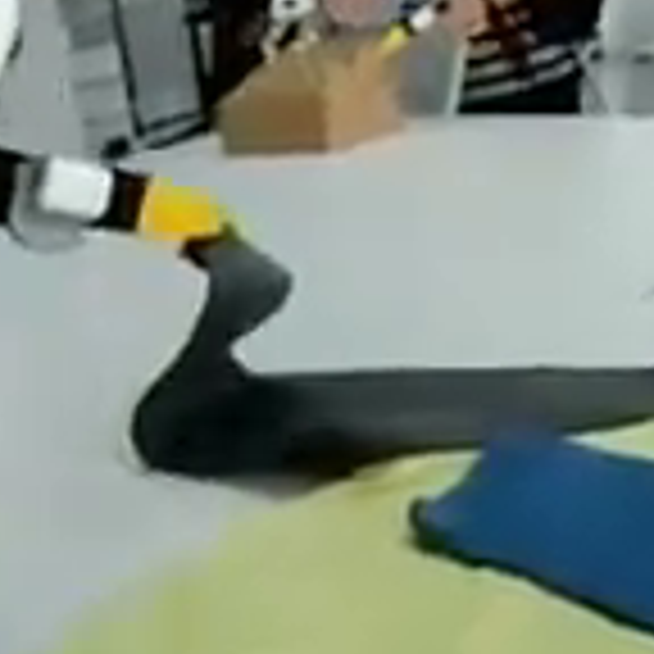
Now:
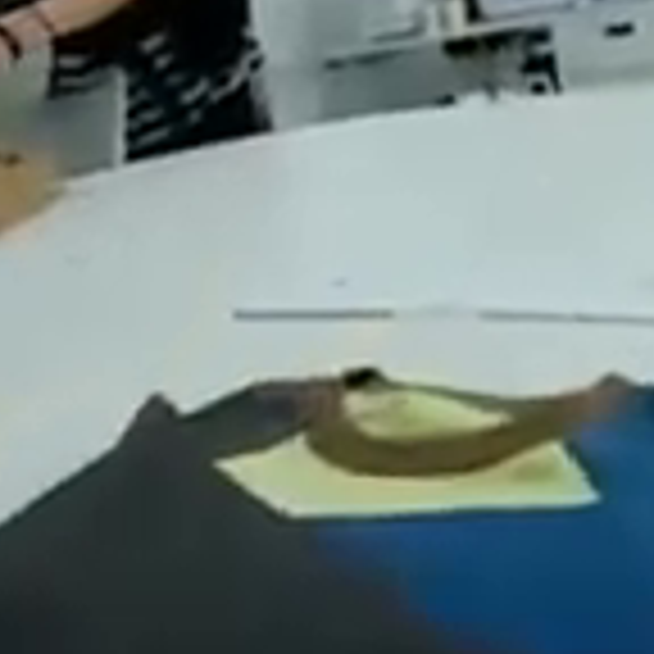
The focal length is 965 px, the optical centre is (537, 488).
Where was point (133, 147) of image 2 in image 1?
[468, 100]
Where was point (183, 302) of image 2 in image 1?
[591, 264]
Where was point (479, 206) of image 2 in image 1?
out of view
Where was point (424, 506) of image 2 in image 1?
out of view
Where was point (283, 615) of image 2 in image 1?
out of view
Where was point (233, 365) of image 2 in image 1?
out of view
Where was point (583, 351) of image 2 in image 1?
out of view
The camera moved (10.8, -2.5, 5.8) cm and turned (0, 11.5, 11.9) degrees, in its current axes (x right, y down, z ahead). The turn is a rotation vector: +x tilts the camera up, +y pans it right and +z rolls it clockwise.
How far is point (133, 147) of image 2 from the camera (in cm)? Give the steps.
Same point in image 1: (468, 100)
Lens distortion: too large to triangulate
Depth ≈ 146.1 cm
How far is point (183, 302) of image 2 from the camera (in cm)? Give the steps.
Same point in image 1: (591, 264)
Lens distortion: too large to triangulate
Depth ≈ 60.6 cm
